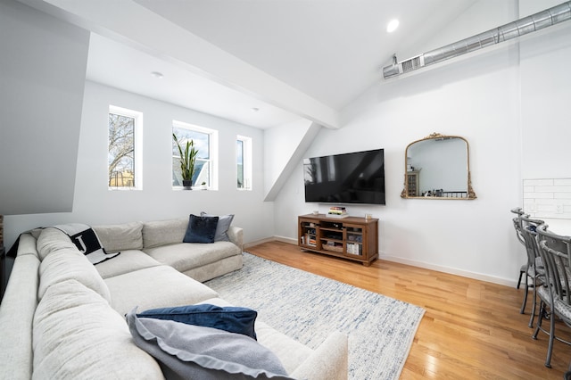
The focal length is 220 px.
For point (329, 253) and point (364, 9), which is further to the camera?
point (329, 253)

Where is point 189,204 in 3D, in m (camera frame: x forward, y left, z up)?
(3.82, 1.67, -0.26)

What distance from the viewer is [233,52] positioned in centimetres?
238

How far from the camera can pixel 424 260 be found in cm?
333

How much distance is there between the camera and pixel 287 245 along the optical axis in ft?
15.9

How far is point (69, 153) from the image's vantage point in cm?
222

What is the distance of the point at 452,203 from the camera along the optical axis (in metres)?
3.10

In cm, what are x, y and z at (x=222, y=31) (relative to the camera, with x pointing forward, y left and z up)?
(215, 62, 155)

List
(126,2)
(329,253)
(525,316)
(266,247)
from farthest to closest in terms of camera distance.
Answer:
1. (266,247)
2. (329,253)
3. (525,316)
4. (126,2)

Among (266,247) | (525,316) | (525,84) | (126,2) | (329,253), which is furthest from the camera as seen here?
(266,247)

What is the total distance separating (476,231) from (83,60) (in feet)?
15.3

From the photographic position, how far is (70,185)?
246 centimetres

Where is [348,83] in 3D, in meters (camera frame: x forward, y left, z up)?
(3.55, -1.02, 1.72)

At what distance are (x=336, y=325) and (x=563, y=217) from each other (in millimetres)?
2696

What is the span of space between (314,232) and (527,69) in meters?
3.62

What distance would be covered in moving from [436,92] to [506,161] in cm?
129

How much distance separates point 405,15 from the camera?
2.69m

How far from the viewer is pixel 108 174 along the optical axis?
9.75 feet

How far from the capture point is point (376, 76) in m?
3.63

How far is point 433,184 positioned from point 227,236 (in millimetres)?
3215

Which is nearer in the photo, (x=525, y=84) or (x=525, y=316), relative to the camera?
(x=525, y=316)

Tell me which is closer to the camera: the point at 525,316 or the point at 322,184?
the point at 525,316

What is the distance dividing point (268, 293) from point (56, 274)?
1.97 metres
